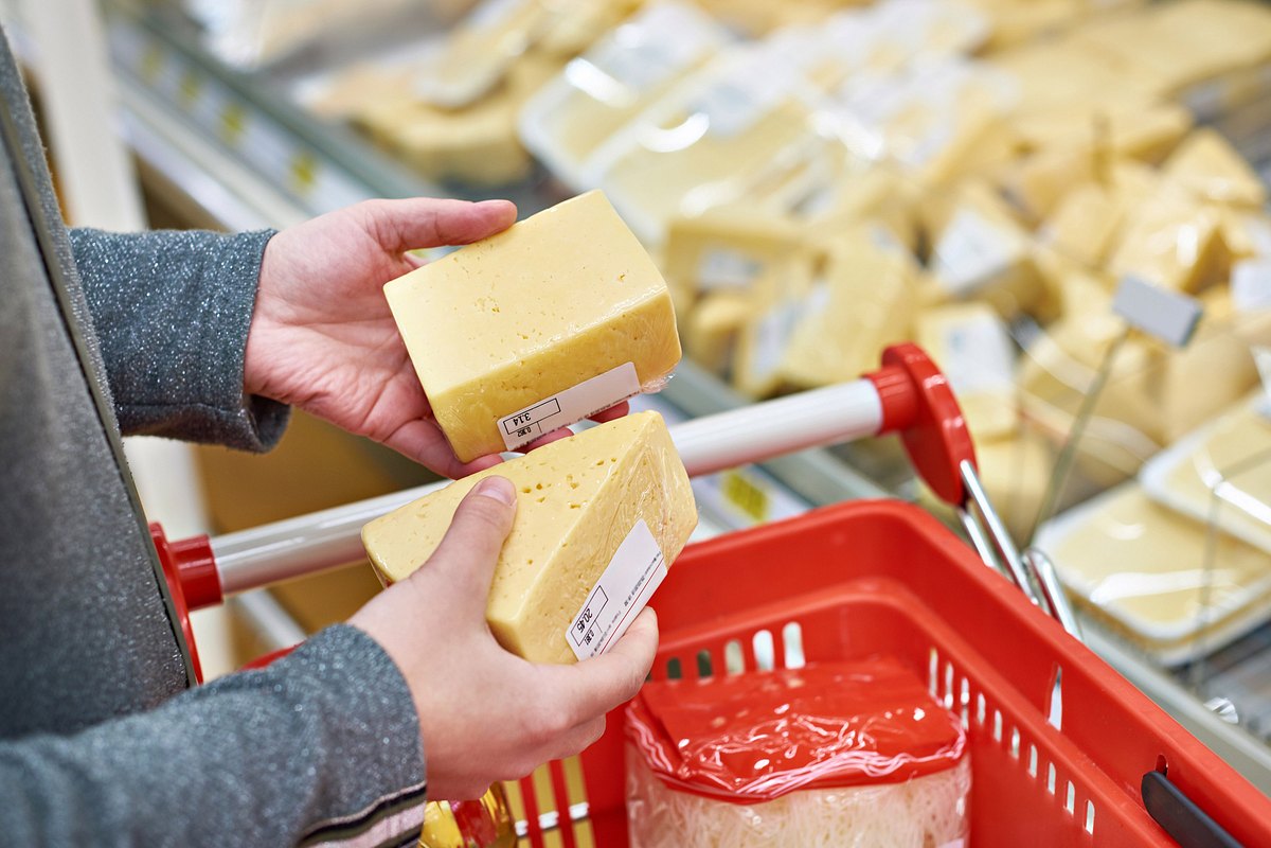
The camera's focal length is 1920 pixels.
> Estimate the actual length of the cheese block seen at (555, 527). Measure in cm. Answer in JSON.
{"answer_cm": 13.0}
